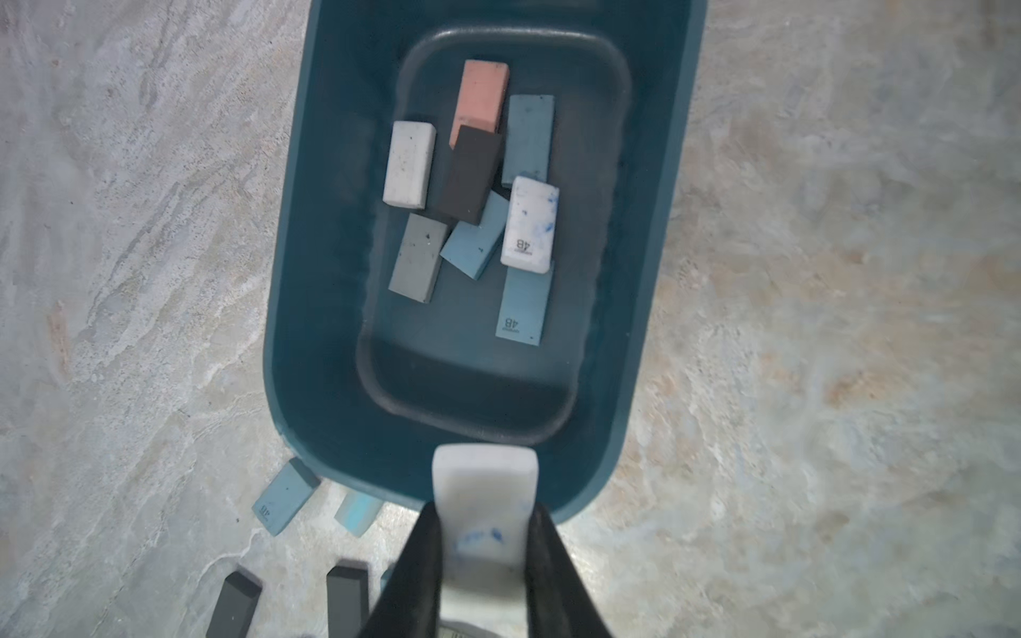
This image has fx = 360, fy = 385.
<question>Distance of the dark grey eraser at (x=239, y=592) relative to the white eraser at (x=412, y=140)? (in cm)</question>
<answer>Approximately 29.8 cm.</answer>
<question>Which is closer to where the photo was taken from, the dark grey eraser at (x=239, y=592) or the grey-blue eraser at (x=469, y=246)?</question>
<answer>The grey-blue eraser, it seems.</answer>
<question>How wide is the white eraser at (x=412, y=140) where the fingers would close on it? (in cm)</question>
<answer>2.6 cm</answer>
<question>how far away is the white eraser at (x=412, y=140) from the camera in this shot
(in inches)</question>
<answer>It's 8.2 in away.</answer>
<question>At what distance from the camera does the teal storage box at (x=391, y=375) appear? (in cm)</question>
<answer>The teal storage box at (x=391, y=375) sits about 22.2 cm away.</answer>
